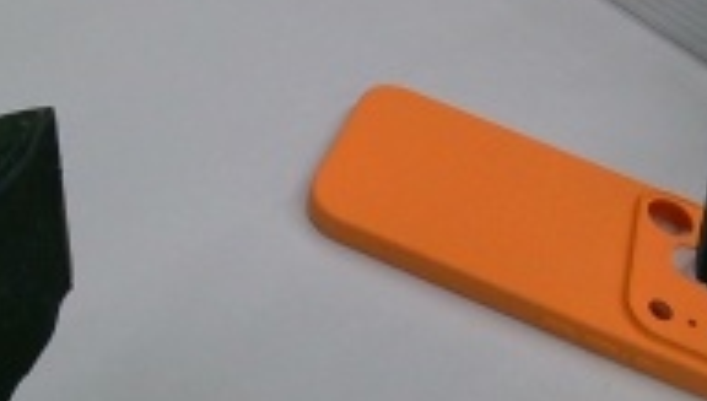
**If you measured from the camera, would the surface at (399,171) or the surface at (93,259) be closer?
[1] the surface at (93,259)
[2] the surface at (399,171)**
[1] the surface at (93,259)

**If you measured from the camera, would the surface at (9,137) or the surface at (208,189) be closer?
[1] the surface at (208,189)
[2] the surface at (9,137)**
[2] the surface at (9,137)

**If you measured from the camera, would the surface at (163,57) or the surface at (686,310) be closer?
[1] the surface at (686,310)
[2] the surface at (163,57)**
[1] the surface at (686,310)

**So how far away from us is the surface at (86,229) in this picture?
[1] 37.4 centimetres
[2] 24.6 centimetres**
[2] 24.6 centimetres

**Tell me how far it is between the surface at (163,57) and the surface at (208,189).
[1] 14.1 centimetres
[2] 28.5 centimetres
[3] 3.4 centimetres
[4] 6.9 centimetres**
[4] 6.9 centimetres

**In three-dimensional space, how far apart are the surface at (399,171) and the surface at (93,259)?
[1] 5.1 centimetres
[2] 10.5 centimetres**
[2] 10.5 centimetres

